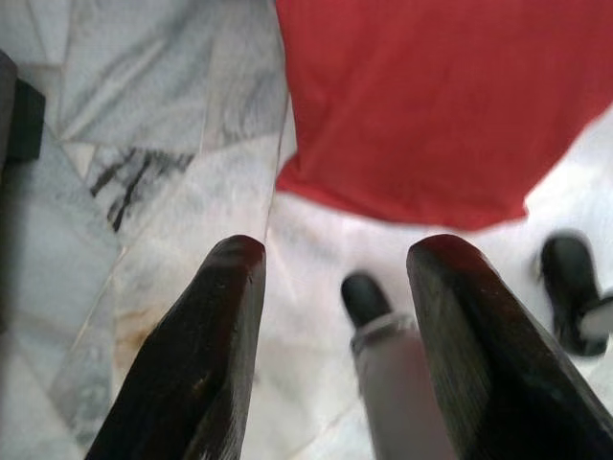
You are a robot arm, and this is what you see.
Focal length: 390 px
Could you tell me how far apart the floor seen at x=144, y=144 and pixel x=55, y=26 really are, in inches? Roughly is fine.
The actual distance between the floor seen at x=144, y=144 and pixel x=55, y=26 is close to 11 in.

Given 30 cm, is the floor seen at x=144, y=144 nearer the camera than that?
nope

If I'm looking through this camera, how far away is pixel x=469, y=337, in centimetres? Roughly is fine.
Along the camera's viewing axis, pixel x=469, y=337 is 7 cm out.

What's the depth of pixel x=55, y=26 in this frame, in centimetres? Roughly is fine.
The distance between the lens and pixel x=55, y=26 is 71 cm.

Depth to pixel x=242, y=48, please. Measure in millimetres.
The z-distance from the camera to pixel x=242, y=48 is 649 mm.

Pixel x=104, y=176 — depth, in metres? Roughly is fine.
Pixel x=104, y=176 appears at a camera distance of 0.69 m.

